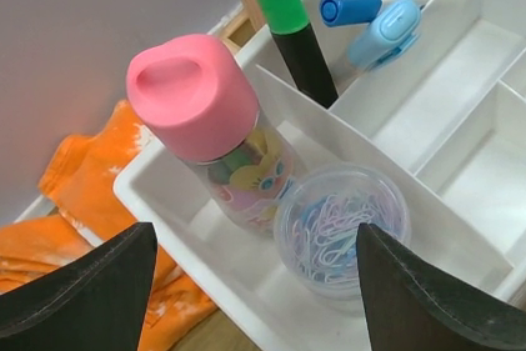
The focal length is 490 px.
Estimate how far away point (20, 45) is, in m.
0.510
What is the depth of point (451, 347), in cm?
7.4
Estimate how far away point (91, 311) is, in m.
0.097
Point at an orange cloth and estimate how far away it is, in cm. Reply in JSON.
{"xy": [18, 254], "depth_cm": 48.3}
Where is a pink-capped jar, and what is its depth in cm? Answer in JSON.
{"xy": [190, 93], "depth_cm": 17.1}
